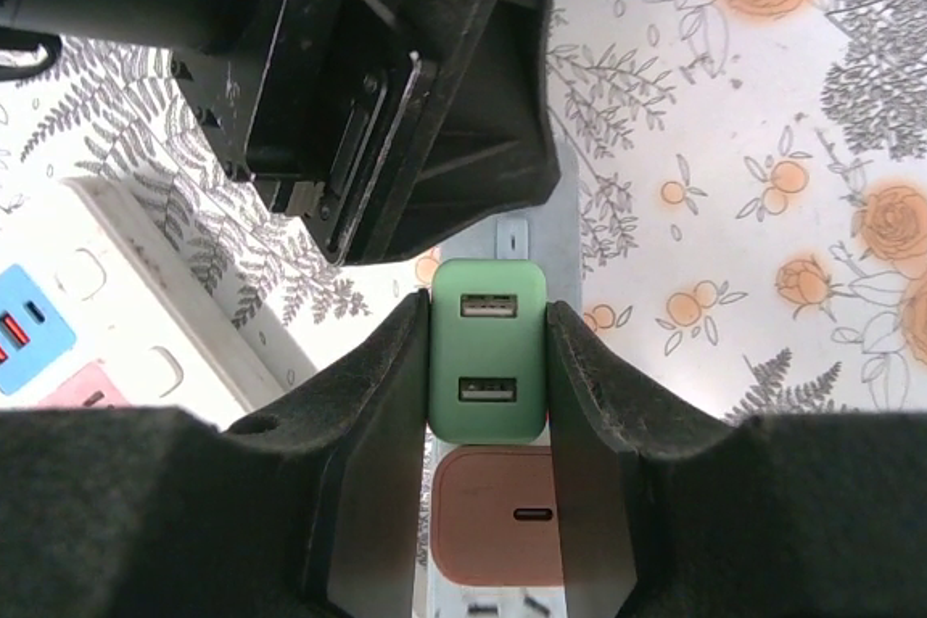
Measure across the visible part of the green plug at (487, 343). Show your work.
True size ≈ 4.0 cm
Edges: (487, 259), (487, 444)
Size in the image = 444 − 259 = 185 px
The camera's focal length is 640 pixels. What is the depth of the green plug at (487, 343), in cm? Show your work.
Distance = focal length × true size / size in the image = 640 × 4.0 / 185 = 13.8 cm
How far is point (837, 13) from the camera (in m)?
0.225
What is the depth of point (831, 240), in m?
0.230
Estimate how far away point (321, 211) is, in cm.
13.4
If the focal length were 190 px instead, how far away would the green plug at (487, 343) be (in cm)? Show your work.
Distance = focal length × true size / size in the image = 190 × 4.0 / 185 = 4.1 cm
